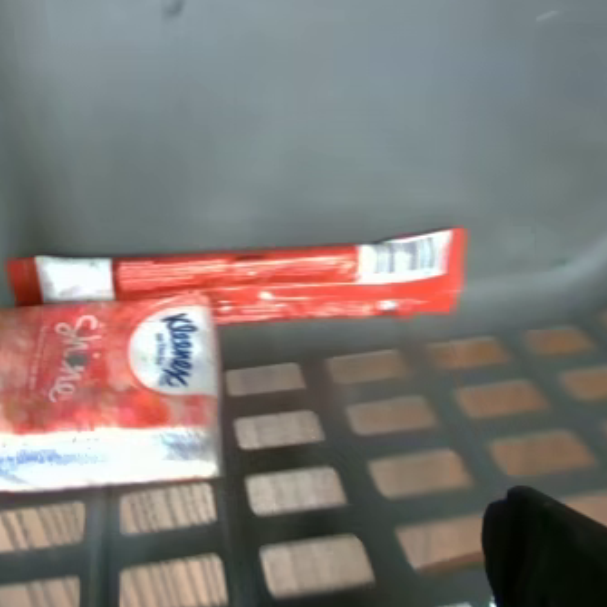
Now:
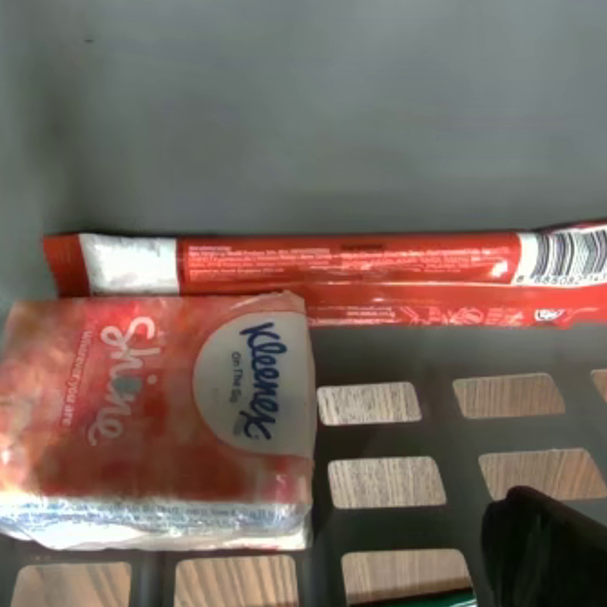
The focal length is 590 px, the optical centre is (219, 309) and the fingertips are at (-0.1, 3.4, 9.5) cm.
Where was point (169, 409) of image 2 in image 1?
[110, 372]
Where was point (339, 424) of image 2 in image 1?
[243, 394]
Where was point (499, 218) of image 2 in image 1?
[348, 235]
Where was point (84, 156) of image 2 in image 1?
[39, 198]
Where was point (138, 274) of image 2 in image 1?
[82, 286]
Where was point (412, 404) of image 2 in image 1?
[297, 377]
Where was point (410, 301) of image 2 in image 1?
[288, 299]
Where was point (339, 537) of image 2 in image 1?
[245, 468]
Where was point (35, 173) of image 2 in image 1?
[0, 213]
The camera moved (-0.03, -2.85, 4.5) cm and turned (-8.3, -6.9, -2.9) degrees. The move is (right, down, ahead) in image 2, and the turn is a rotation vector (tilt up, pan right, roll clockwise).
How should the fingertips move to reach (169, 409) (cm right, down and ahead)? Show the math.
Match in image 1: (110, 372)
Lens distortion: small
Without the rotation = (110, 372) rotated by (8.3, 6.9, 2.9) degrees = (182, 282)
Shift in y = 282 - 409 = -127 px
Pixels from centre = 282 - 309 = -27 px
Depth = (focal length · move down - pixels from centre · move ahead) / shift = (590 · (-2.85) - (-27) · 4.5) / (-127) = (-1681.5 - (-121.5)) / (-127) = -1560 / (-127) = 12.3 cm
Right of the camera = (x - centre x) · depth / focal length = (169 - 219) · 12.3 / 590 = -1.0 cm
Down from the camera = (y - centre y) · depth / focal length = (409 - 309) · 12.3 / 590 = 2.1 cm
Offset = (right, down, depth) - fingertips = (-1.0, 2.1, 12.3) - (-0.1, 3.4, 9.5) = (-0.9, -1.3, 2.8) cm
Is that point where the fingertips would close? no
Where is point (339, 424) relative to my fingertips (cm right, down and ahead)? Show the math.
Match in image 1: (243, 394)
Lens distortion: small
Without the rotation = (243, 394) rotated by (8.3, 6.9, 2.9) degrees = (312, 311)
Shift in y = 311 - 424 = -113 px
Pixels from centre = 311 - 309 = 2 px
Depth = (focal length · move down - pixels from centre · move ahead) / shift = (590 · (-2.85) - 2 · 4.5) / (-113) = (-1681.5 - 9) / (-113) = -1690.5 / (-113) = 15.0 cm
Right of the camera = (x - centre x) · depth / focal length = (339 - 219) · 15.0 / 590 = 3.1 cm
Down from the camera = (y - centre y) · depth / focal length = (424 - 309) · 15.0 / 590 = 2.9 cm
Offset = (right, down, depth) - fingertips = (3.1, 2.9, 15.0) - (-0.1, 3.4, 9.5) = (3.2, -0.5, 5.5) cm
Is that point where the fingertips would close? no
